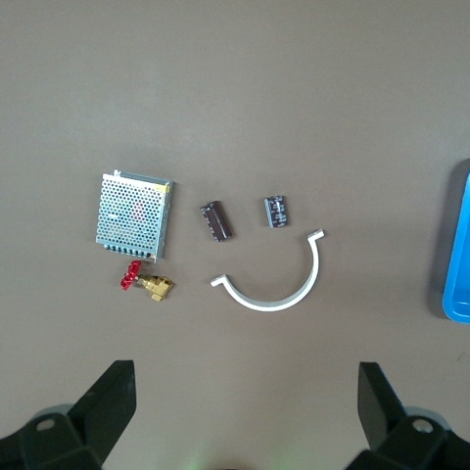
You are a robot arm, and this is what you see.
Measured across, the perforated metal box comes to 4.2 inches.
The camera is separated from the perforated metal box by 23.0 inches.
